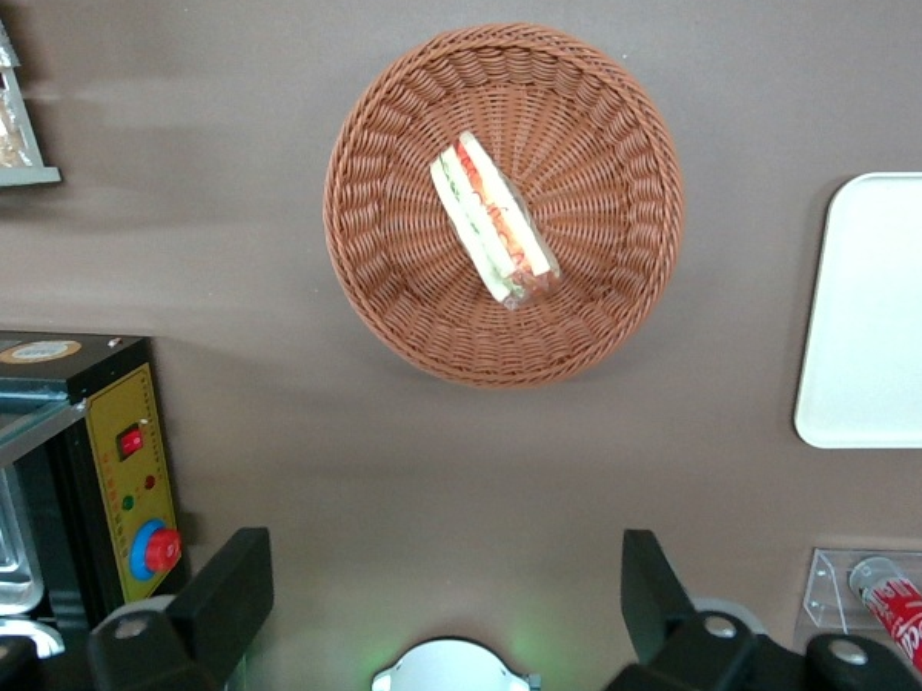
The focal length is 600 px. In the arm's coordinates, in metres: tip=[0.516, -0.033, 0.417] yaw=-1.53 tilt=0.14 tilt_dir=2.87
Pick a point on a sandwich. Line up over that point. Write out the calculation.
Sandwich: at (492, 221)
Spot straight below the gripper: (498, 273)
Gap right in the picture ≈ -0.001 m
Gap up in the picture ≈ 0.057 m
Picture right, in the arm's axes = (cos(yaw), sin(yaw)) = (cos(-1.53), sin(-1.53)) = (0.041, -0.999)
Picture up, in the arm's axes = (-sin(yaw), cos(yaw)) = (0.999, 0.041)
Move = gap right * picture right + gap up * picture up = -0.001 * (0.041, -0.999) + 0.057 * (0.999, 0.041) = (0.057, 0.003) m
New position = tip + move = (0.516, -0.033) + (0.057, 0.003) = (0.573, -0.030) m
Length of the move = sqrt(0.057^2 + 0.003^2) = 0.057 m
Lined up before the move (within 0.02 m)? 0.057 >= 0.02, so no
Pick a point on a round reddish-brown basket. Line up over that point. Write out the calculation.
Round reddish-brown basket: at (386, 286)
Spot straight below the gripper: (498, 273)
Gap right in the picture ≈ -0.101 m
Gap up in the picture ≈ -0.006 m
Picture right, in the arm's axes = (cos(yaw), sin(yaw)) = (cos(-1.53), sin(-1.53)) = (0.041, -0.999)
Picture up, in the arm's axes = (-sin(yaw), cos(yaw)) = (0.999, 0.041)
Move = gap right * picture right + gap up * picture up = -0.101 * (0.041, -0.999) + (-0.006) * (0.999, 0.041) = (-0.010, 0.101) m
New position = tip + move = (0.516, -0.033) + (-0.010, 0.101) = (0.506, 0.068) m
Length of the move = sqrt((-0.010)^2 + 0.101^2) = 0.101 m
Lined up before the move (within 0.02 m)? 0.101 >= 0.02, so no
